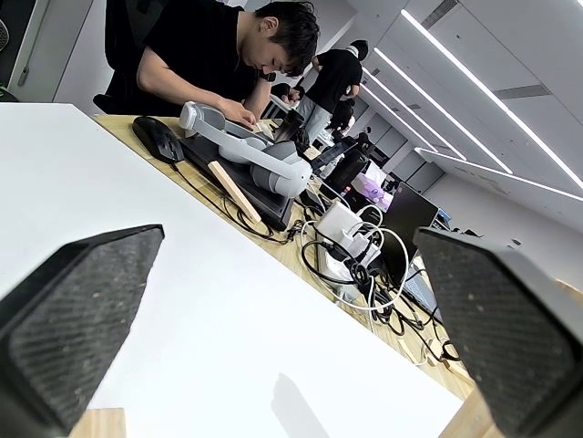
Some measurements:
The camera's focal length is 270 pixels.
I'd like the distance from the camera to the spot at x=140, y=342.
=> approximately 19.0 cm
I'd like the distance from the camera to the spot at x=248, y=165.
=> approximately 55.5 cm
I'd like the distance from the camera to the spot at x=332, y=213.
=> approximately 59.9 cm
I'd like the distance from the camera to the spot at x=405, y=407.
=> approximately 33.0 cm
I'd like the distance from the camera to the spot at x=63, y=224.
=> approximately 21.8 cm
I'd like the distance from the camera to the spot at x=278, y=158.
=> approximately 52.6 cm
